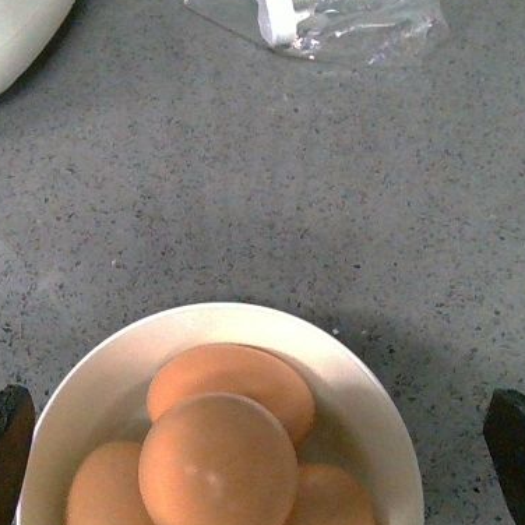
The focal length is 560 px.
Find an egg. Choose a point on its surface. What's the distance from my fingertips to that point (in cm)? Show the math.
Where the fingertips would meet: pixel (249, 404), depth ~ 10.0 cm
Egg: pixel (219, 468), depth ~ 13.0 cm
Forward = object depth - fingertip depth = 13.0 - 10.0 = 3.0 cm
Right of the fingertips ~ -0.5 cm
Down from the fingertips ~ 2.2 cm
Distance = sqrt(forward**2 + right**2 + down**2) = sqrt(3.0**2 + (-0.5)**2 + 2.2**2) = 3.8 cm
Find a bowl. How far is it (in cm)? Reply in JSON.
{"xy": [98, 405], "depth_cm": 18.8}
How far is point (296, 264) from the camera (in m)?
0.253
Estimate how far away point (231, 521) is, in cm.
12.9
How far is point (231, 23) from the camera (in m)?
0.348
